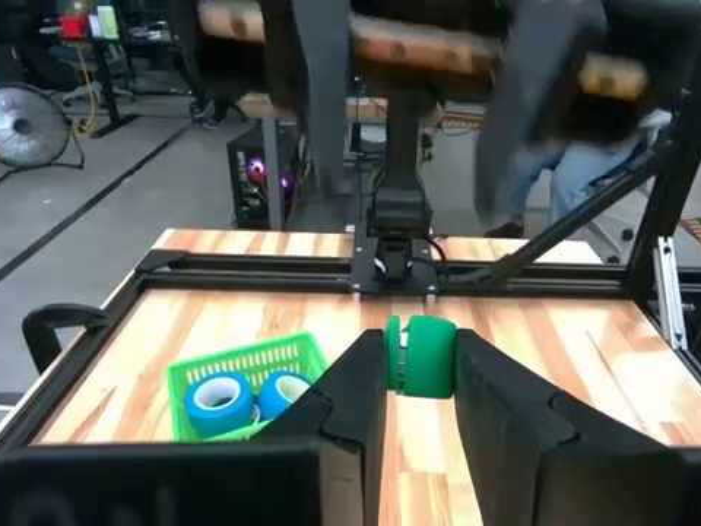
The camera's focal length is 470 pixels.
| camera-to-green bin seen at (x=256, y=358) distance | 514 mm |
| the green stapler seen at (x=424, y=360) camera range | 100 mm |
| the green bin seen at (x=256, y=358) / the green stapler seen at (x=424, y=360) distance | 438 mm |
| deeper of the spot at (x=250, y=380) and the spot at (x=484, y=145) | The spot at (x=250, y=380) |
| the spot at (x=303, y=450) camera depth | 36 mm |
